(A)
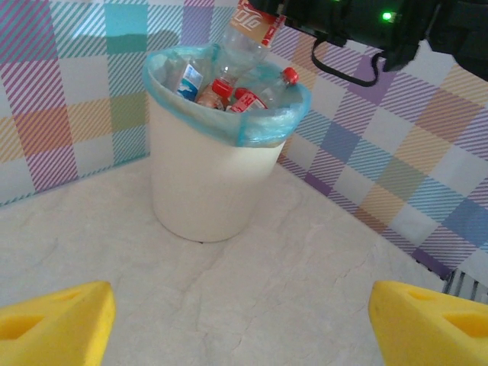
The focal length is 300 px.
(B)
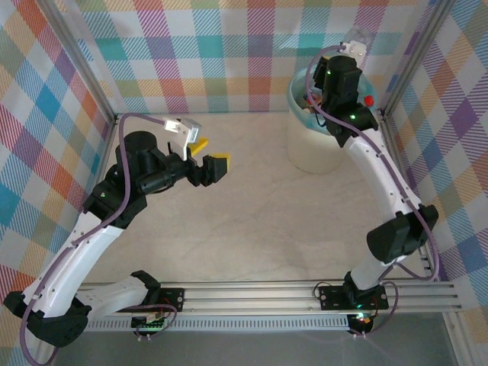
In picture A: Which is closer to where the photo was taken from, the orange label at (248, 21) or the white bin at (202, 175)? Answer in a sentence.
Checking the orange label at (248, 21) against the white bin at (202, 175), the one with less depth is the orange label.

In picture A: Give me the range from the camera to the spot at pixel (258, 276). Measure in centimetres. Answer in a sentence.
The spot at pixel (258, 276) appears at a camera distance of 57.1cm.

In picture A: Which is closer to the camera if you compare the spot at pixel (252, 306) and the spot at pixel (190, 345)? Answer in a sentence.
Comparing the spot at pixel (252, 306) with the spot at pixel (190, 345), the nearer to the camera is the spot at pixel (190, 345).

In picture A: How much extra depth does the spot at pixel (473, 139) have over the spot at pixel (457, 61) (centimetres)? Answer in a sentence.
Relative to the camera, the spot at pixel (473, 139) is deeper than the spot at pixel (457, 61) by 37.1cm.

